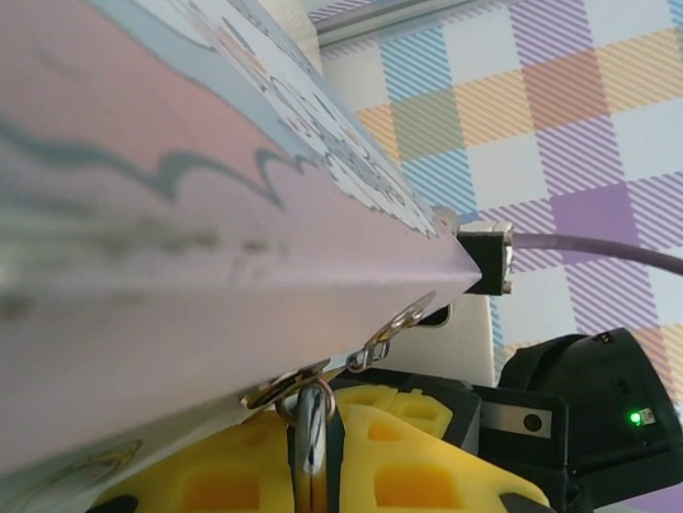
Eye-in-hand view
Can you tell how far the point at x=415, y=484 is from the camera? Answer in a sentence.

The distance between the lens and the point at x=415, y=484 is 7.2 cm.

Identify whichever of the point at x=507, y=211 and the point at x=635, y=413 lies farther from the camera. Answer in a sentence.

In terms of distance to the camera, between the point at x=507, y=211 and the point at x=635, y=413 the larger belongs to the point at x=507, y=211.

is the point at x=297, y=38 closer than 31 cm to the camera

no

